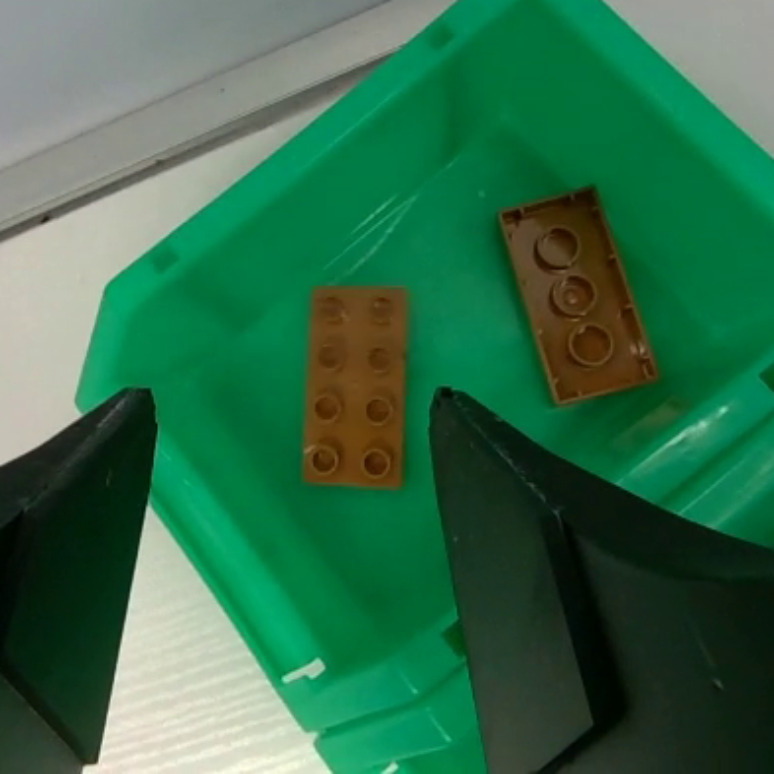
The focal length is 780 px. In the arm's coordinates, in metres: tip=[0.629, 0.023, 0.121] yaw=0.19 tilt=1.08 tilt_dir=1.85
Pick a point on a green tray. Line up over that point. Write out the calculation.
Green tray: pixel (524, 95)
Going straight down, the gripper lands at: (347, 432)
Gap right in the picture ≈ 0.059 m
Gap up in the picture ≈ 0.099 m
Picture right, in the arm's axes = (cos(yaw), sin(yaw)) = (cos(0.19), sin(0.19)) = (0.982, 0.189)
Picture up, in the arm's axes = (-sin(yaw), cos(yaw)) = (-0.189, 0.982)
Move = gap right * picture right + gap up * picture up = 0.059 * (0.982, 0.189) + 0.099 * (-0.189, 0.982) = (0.039, 0.108) m
New position = tip + move = (0.629, 0.023) + (0.039, 0.108) = (0.668, 0.131) m
Distance to move = sqrt(0.039^2 + 0.108^2) = 0.115 m
Lined up before moving (within 0.02 m)? 0.115 >= 0.02, so no
